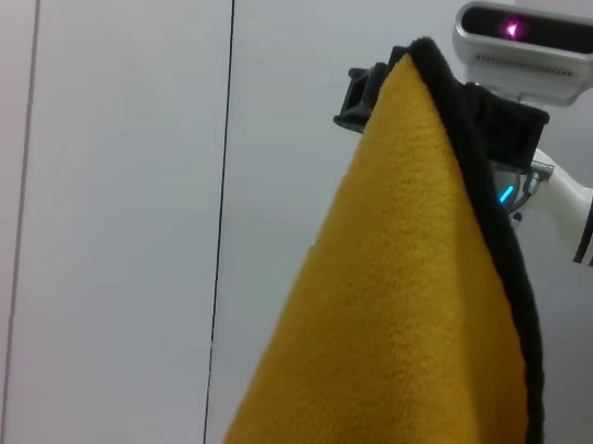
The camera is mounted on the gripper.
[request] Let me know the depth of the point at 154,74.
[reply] about 73.1 cm
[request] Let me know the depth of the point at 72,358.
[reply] about 61.0 cm
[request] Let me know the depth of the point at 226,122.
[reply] about 89.4 cm
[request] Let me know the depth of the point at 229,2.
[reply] about 90.0 cm
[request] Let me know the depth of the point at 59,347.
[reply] about 59.5 cm
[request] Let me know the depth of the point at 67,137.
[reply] about 60.2 cm
